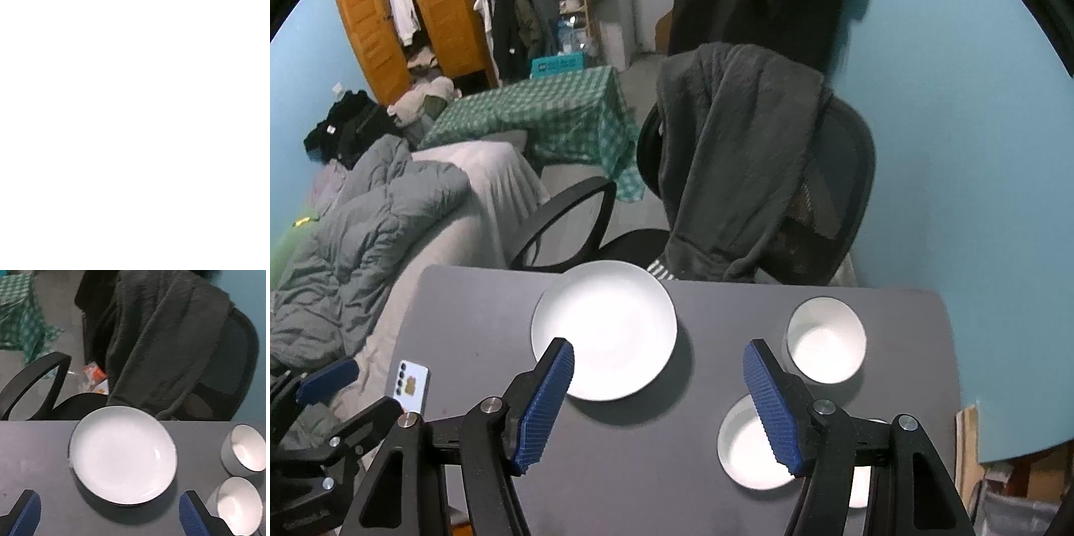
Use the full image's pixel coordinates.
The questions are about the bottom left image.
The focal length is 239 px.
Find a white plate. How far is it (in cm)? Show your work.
Pixel: (122, 456)
Endpoints: (73, 431), (173, 479)
Size in the image = sqrt((173 - 73)^2 + (479 - 431)^2) = 111 px
Physical size ≈ 17.3 cm
Depth = focal length * physical size / size in the image = 239 * 17.3 / 111 = 37.2 cm
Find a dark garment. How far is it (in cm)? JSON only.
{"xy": [172, 336], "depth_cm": 52.9}
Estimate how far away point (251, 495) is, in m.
0.36
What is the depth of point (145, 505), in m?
0.37
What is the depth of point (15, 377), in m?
0.53
